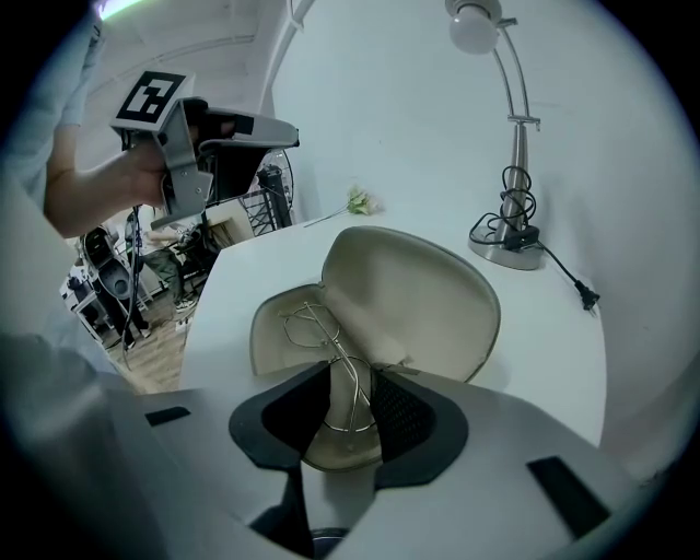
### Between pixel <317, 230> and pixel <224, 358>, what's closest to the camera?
Pixel <224, 358>

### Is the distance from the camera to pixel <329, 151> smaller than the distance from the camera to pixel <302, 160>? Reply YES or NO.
YES

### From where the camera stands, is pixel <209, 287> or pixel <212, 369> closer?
Pixel <212, 369>

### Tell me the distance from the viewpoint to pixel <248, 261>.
14.2 inches

